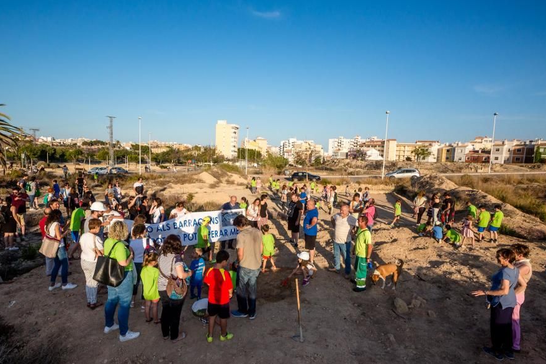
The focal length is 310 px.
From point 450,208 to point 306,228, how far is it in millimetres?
7176

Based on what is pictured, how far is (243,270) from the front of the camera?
221 inches

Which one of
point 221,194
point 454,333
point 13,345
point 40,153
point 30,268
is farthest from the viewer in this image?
point 40,153

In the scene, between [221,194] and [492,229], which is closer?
[492,229]

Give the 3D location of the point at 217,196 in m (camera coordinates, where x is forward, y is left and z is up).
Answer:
(21.47, 3.96, -1.03)

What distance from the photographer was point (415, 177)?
1141 inches

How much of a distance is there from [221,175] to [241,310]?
1110 inches

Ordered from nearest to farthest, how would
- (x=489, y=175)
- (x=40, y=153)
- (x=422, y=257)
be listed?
(x=422, y=257)
(x=489, y=175)
(x=40, y=153)

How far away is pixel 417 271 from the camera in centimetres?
844

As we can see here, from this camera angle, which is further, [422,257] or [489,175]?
[489,175]

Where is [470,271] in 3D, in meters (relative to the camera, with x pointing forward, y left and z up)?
(8.21, -5.17, -2.36)

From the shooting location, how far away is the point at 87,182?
26.3m

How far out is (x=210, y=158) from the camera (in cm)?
7386

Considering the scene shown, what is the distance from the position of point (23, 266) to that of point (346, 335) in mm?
8627

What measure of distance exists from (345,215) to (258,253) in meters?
3.05

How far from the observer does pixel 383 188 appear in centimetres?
3015

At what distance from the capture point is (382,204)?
21.5m

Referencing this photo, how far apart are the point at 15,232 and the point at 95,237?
6.12 meters

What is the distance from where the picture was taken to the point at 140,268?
6.11 m

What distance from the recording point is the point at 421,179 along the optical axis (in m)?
26.8

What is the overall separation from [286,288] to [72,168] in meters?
57.4

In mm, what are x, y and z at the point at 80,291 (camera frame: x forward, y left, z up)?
(6637, 4343, -2479)

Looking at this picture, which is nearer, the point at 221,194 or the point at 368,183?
the point at 221,194
